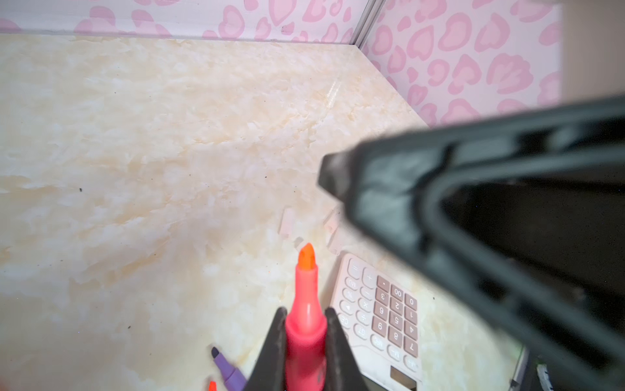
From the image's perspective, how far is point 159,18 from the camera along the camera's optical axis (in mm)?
394

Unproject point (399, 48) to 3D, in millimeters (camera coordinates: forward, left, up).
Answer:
(627, -273, 393)

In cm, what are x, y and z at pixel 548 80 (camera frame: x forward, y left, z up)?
(44.1, -49.2, 21.5)

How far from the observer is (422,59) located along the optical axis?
1.949 ft

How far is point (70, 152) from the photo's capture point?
0.243 m

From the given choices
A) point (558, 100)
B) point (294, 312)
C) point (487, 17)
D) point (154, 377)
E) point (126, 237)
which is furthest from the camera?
point (487, 17)

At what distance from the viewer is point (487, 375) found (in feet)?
0.948

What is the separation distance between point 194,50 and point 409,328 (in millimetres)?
530

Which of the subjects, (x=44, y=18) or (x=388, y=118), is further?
(x=388, y=118)

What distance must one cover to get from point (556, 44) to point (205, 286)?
0.714 meters

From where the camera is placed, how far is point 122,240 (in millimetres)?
221

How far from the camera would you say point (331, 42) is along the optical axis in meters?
0.655

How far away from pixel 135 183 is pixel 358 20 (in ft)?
2.336

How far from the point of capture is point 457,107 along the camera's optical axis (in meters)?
0.567

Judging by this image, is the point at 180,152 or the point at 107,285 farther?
the point at 180,152

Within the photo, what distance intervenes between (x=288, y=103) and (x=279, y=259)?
11.10 inches

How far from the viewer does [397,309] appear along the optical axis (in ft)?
0.886
